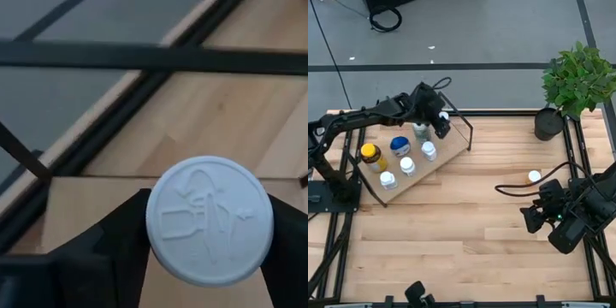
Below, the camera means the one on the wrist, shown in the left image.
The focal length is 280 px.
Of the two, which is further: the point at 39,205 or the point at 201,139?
the point at 201,139

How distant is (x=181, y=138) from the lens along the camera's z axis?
280 millimetres

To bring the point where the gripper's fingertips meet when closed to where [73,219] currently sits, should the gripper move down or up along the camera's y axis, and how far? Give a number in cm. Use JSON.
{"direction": "down", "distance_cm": 2.7}

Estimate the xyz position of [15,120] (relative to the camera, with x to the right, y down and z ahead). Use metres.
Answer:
(-0.562, -0.138, 1.183)

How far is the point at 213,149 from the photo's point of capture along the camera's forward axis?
274 millimetres

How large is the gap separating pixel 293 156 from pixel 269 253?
21.8 centimetres

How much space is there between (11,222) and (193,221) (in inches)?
7.91

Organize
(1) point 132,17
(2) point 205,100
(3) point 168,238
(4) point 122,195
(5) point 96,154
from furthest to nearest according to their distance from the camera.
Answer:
(1) point 132,17, (2) point 205,100, (5) point 96,154, (4) point 122,195, (3) point 168,238

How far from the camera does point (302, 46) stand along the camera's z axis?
1.073 ft

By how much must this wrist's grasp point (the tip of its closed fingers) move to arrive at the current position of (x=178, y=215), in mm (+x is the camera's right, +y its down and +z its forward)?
(-13, -2, -27)

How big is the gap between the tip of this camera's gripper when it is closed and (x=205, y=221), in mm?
28

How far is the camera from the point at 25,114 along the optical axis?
3.948 ft

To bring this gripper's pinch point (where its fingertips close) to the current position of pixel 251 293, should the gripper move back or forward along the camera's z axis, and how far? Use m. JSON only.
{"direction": "forward", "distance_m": 0.076}

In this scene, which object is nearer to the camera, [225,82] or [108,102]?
[108,102]

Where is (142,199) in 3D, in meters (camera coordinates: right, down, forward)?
(-0.004, 0.015, 0.094)

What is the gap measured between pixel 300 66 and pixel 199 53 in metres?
0.035

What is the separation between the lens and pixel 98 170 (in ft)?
0.876

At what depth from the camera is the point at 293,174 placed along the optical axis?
26.3 centimetres

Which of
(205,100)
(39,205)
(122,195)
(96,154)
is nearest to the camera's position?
(122,195)

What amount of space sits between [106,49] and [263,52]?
5.3 centimetres

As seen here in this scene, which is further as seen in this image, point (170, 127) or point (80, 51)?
point (170, 127)

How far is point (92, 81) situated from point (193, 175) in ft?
3.973

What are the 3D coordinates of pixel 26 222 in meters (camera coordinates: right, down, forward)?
(-0.105, 0.057, 0.236)

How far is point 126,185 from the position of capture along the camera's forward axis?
21.4 centimetres

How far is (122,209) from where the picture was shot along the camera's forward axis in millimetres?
85

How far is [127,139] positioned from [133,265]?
0.210 meters

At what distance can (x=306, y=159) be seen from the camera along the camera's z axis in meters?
0.269
